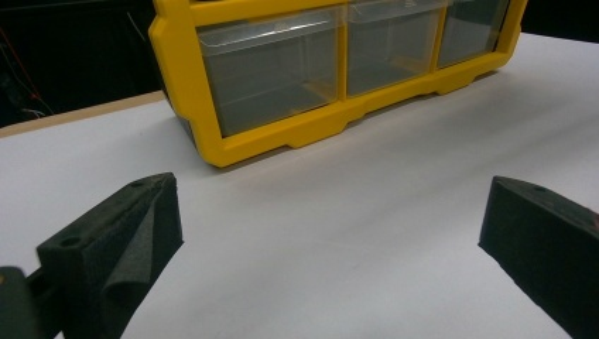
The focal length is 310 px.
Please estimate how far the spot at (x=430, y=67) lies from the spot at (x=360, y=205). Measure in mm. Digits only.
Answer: 205
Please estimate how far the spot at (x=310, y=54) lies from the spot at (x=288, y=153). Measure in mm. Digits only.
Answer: 83
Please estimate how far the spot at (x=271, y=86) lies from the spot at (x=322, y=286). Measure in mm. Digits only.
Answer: 155
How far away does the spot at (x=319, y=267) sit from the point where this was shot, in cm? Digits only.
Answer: 17
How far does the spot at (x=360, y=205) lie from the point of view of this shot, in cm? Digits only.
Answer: 21
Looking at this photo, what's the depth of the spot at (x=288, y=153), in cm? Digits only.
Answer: 27
